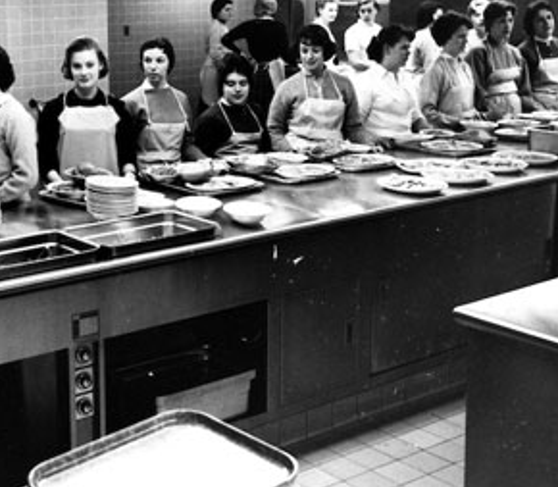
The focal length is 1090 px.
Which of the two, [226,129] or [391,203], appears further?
[226,129]

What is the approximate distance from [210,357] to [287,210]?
0.76 meters

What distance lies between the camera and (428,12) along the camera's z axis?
11.0 meters

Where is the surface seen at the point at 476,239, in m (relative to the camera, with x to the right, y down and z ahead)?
(1.00, -0.03, 5.72)

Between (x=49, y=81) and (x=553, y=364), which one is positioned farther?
(x=49, y=81)

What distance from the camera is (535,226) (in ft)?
20.0

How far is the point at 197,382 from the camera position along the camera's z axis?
181 inches

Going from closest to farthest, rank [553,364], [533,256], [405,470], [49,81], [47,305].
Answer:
[553,364] < [47,305] < [405,470] < [533,256] < [49,81]

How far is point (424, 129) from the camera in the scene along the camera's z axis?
7428mm

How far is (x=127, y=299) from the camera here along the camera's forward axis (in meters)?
4.24

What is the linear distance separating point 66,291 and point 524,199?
2.89 m

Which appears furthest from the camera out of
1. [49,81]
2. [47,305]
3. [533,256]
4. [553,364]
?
[49,81]

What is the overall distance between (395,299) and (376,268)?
0.23 meters

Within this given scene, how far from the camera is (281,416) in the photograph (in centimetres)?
491

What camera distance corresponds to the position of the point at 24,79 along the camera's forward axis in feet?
30.1

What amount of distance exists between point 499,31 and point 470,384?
589 cm

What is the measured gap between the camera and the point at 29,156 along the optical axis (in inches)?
201

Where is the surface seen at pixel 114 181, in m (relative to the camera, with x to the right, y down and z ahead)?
(-0.71, -0.26, 4.65)

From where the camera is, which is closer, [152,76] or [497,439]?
[497,439]

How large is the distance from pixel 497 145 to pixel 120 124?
8.01 feet

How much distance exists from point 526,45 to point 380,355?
4.63 metres

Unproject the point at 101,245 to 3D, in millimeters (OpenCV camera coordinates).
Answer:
(-688, 9, 4195)

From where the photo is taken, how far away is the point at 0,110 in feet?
16.9
